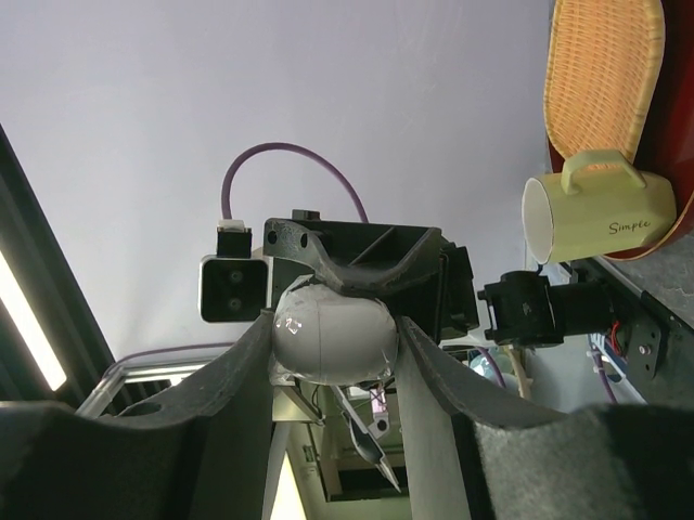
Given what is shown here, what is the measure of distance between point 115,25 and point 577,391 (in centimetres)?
92.7

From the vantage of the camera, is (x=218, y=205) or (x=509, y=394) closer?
(x=509, y=394)

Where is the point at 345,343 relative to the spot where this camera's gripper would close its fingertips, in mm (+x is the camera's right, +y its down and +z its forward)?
(2, 5, -19)

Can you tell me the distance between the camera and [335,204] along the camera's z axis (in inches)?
31.14

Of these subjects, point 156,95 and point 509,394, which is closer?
point 509,394

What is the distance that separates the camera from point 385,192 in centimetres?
77.7

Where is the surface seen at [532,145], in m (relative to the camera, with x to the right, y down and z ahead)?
(0.325, -0.199, 0.728)

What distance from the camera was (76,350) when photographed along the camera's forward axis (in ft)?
7.77

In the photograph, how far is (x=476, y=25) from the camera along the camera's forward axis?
0.66m

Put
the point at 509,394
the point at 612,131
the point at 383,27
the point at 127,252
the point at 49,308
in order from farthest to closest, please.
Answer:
the point at 49,308, the point at 127,252, the point at 383,27, the point at 612,131, the point at 509,394

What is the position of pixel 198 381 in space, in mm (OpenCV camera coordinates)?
(-30, 25, 86)

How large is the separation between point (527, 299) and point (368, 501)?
18.512ft

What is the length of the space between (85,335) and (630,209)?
2724 millimetres

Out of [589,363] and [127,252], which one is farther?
[127,252]

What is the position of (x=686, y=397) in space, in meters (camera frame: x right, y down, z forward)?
(0.314, 0.125, 0.385)

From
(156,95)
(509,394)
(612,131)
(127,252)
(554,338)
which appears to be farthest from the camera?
(127,252)

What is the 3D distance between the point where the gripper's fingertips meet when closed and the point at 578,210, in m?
0.30

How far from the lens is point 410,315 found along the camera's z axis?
0.701 ft

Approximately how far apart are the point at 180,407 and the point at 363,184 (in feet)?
2.37

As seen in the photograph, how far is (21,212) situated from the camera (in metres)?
2.06

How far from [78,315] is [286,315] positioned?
105.24 inches

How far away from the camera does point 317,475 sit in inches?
207.68

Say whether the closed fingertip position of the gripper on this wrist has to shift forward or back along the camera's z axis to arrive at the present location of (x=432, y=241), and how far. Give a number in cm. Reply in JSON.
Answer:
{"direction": "forward", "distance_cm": 4.4}

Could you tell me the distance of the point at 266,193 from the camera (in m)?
0.79

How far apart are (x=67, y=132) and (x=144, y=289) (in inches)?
13.01

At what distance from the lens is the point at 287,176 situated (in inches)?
30.37

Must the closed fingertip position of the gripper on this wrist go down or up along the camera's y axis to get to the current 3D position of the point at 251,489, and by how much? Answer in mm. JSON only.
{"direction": "down", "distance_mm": 33}
